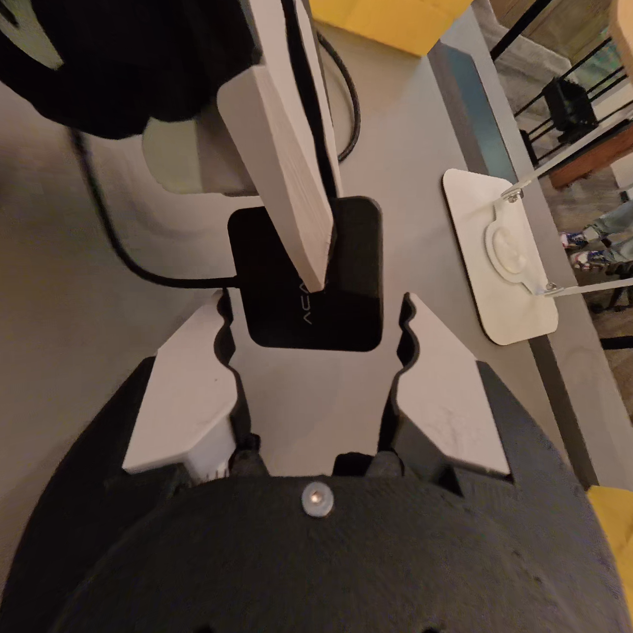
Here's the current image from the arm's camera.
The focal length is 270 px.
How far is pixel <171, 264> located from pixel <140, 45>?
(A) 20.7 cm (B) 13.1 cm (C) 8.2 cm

B

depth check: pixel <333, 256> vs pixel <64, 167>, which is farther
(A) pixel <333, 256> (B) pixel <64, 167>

B

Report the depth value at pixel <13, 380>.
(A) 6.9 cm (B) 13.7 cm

B

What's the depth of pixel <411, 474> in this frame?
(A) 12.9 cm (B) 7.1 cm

B

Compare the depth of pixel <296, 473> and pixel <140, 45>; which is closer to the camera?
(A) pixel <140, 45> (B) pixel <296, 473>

A

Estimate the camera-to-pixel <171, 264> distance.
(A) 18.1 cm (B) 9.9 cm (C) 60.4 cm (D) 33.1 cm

A

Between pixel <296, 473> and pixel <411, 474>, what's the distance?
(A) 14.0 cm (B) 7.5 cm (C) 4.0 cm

A

